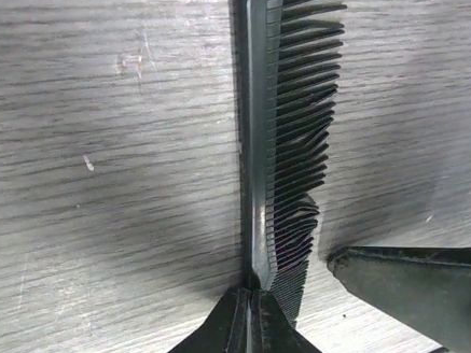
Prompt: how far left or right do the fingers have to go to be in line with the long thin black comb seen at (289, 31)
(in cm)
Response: 1.1 centimetres to the right

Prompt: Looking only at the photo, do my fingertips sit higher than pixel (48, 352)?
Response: yes

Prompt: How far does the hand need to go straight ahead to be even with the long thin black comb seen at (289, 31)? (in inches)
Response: 0.4 inches

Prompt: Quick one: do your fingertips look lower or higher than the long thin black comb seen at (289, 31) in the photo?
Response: lower

